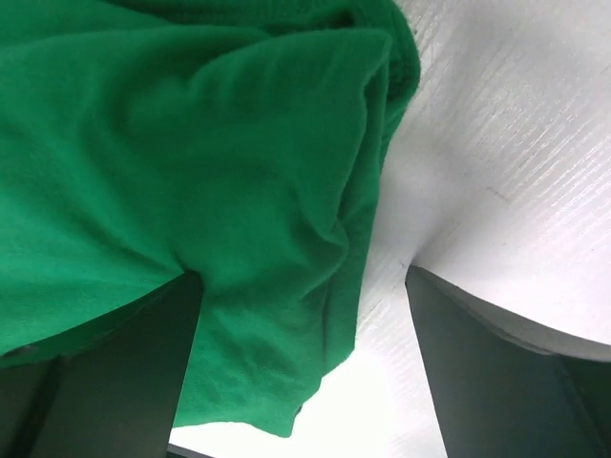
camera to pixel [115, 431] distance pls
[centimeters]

8.3 cm.

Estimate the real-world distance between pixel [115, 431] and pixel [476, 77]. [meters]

0.136 m.

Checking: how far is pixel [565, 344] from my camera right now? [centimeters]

7.2 cm.

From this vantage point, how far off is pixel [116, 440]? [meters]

0.083 m.

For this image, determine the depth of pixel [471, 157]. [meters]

0.130 m.

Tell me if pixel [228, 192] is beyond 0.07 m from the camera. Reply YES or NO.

YES.

